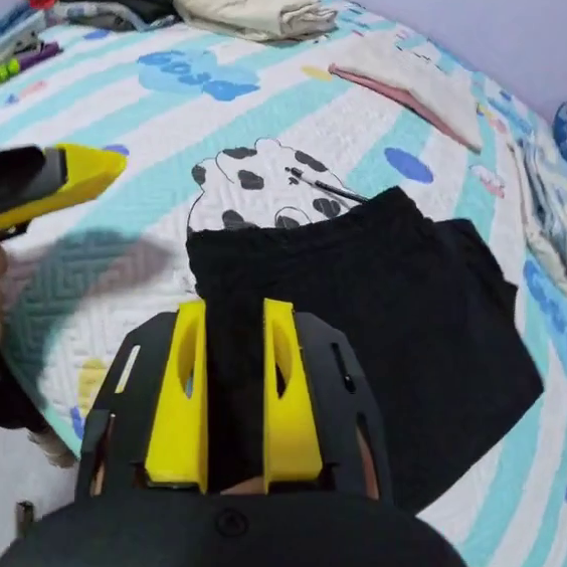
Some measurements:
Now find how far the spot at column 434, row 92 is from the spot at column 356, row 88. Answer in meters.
I'd say 0.197 metres.

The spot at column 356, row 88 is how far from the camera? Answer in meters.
0.458 metres from the camera.

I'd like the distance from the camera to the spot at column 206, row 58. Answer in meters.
The camera is 0.425 metres from the spot at column 206, row 58.

